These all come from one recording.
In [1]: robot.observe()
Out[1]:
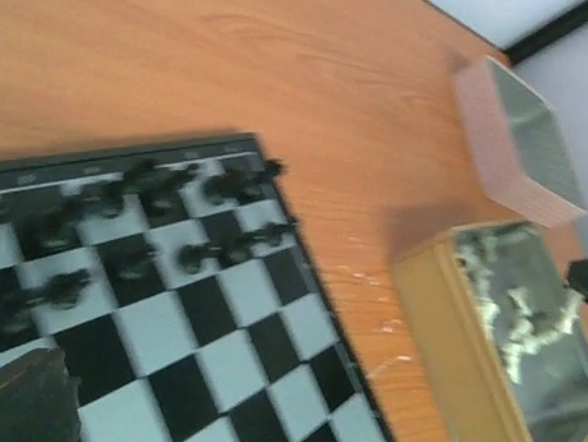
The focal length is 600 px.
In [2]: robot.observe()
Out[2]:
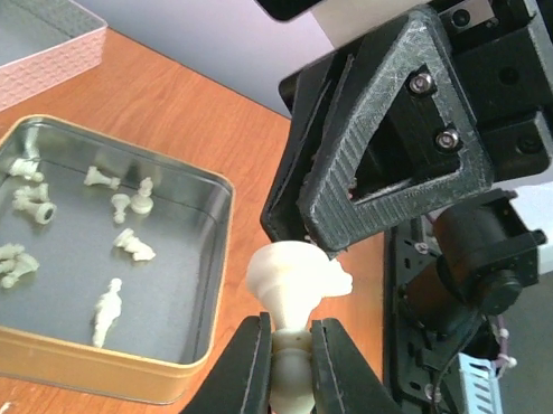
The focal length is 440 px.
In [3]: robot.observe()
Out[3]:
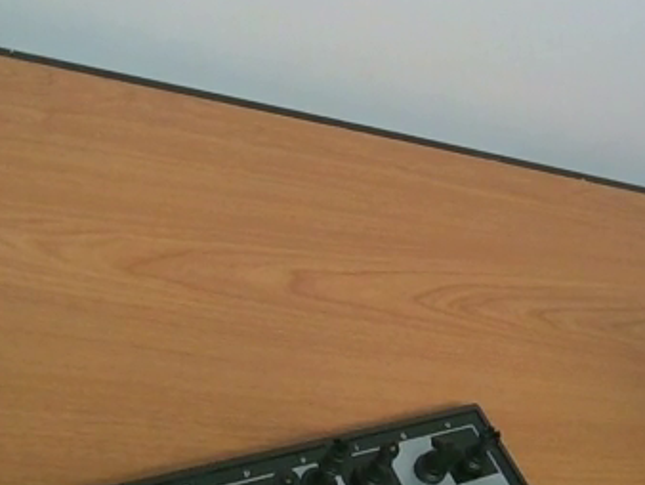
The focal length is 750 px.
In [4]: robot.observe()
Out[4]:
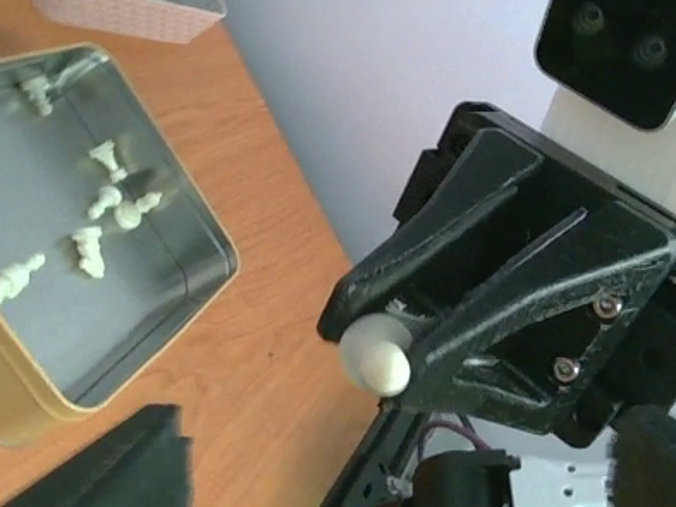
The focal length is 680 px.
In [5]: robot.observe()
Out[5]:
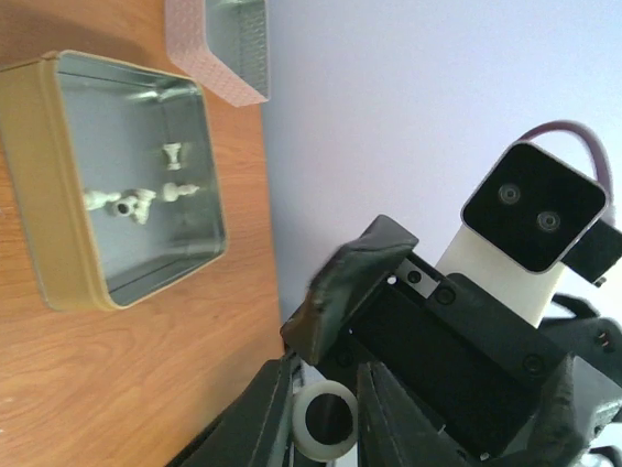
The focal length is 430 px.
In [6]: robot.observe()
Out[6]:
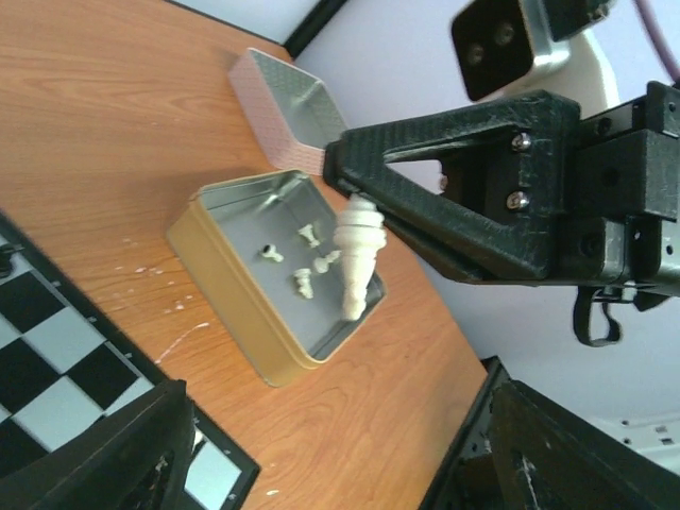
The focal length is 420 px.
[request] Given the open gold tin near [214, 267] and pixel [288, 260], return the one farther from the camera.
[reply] pixel [288, 260]
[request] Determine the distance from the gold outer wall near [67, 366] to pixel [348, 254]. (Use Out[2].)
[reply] about 299 mm
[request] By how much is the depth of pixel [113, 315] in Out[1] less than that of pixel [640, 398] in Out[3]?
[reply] 246 mm
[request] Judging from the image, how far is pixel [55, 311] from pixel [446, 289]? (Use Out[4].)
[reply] about 295 mm
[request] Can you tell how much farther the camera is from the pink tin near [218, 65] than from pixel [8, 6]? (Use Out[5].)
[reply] about 191 mm
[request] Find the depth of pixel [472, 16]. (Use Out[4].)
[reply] about 682 mm
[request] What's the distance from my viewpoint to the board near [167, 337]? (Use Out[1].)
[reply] about 285 mm
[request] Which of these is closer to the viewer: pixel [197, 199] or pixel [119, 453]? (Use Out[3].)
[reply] pixel [119, 453]
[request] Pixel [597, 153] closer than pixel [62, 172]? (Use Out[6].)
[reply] yes
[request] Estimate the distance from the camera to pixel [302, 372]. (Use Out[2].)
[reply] about 82 mm
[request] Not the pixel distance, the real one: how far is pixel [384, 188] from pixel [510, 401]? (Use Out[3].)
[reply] about 211 mm
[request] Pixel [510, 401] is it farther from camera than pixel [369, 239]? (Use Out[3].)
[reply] no
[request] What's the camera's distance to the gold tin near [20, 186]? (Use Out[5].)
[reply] about 295 mm
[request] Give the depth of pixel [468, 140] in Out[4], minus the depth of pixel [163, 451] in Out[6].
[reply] 115 mm
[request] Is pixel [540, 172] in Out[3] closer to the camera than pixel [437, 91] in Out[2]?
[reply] no
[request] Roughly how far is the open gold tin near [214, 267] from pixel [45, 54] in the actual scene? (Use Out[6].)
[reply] about 252 mm
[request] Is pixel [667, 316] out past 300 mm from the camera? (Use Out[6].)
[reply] yes
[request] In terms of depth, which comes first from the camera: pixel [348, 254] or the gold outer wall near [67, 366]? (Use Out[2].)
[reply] the gold outer wall near [67, 366]
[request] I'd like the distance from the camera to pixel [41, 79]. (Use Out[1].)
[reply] about 310 mm
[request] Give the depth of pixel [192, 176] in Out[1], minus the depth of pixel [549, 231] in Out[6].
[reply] 161 mm
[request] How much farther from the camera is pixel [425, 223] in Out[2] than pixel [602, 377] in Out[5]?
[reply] 430 mm
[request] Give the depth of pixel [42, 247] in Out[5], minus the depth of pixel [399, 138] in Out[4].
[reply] -445 mm
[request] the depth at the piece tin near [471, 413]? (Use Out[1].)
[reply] about 413 mm
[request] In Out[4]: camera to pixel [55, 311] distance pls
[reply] about 406 mm
